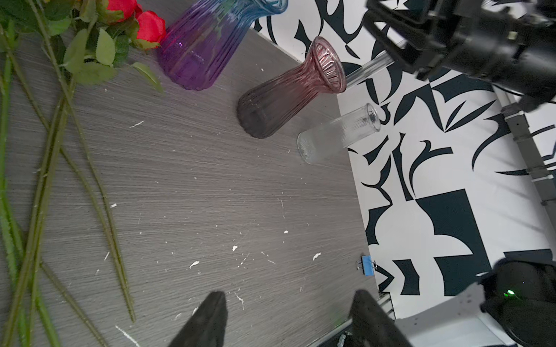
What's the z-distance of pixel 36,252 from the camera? 10.1 in
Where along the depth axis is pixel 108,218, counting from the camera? 12.3 in
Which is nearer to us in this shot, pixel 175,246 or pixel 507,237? pixel 175,246
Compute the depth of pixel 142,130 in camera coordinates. 14.6 in
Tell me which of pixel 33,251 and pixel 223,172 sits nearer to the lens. pixel 33,251
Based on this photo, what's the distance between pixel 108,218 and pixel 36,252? 2.7 in
